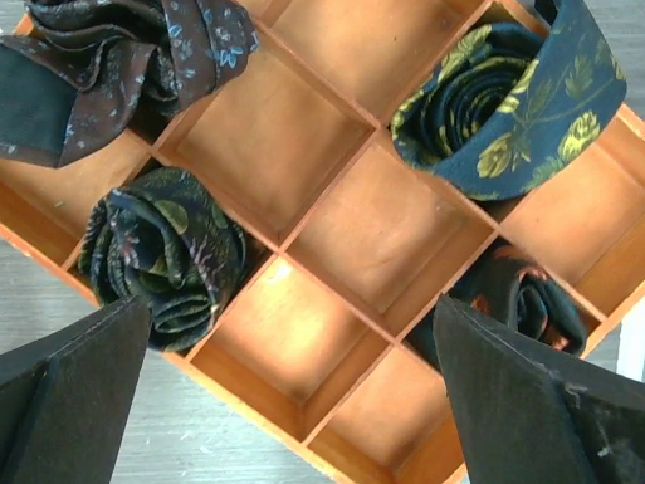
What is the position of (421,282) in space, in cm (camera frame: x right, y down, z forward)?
(6.0, 2.4, 30.2)

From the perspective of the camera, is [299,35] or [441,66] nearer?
[441,66]

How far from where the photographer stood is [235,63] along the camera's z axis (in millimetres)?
224

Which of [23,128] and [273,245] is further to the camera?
[273,245]

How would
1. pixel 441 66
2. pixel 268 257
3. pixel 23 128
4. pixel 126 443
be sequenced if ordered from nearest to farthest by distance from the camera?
1. pixel 23 128
2. pixel 441 66
3. pixel 268 257
4. pixel 126 443

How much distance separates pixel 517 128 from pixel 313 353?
183 mm

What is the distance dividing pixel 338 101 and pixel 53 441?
222 millimetres

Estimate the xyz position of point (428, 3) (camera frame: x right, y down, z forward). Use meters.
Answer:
(0.060, -0.137, 0.286)

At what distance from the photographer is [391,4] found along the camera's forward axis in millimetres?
285

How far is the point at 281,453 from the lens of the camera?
34.1 cm

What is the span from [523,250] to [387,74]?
0.126 metres

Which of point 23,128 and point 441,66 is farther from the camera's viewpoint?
point 441,66

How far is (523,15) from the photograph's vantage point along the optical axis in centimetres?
24.8

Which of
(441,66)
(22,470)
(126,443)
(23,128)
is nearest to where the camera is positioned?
(22,470)

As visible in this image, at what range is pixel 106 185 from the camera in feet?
0.974

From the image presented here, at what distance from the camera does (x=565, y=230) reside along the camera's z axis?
314 mm

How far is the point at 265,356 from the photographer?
323 mm

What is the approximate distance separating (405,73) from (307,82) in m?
0.058

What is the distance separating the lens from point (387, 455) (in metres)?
0.342

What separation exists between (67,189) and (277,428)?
19.3 centimetres

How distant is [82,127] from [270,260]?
0.372 feet

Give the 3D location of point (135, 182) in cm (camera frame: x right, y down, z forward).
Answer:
(-9.1, -2.9, 23.5)

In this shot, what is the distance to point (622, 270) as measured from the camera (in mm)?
297
